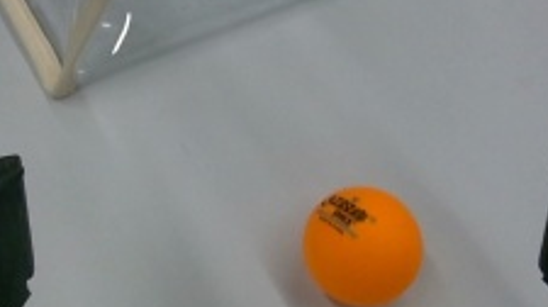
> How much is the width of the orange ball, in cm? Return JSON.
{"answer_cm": 3.8}
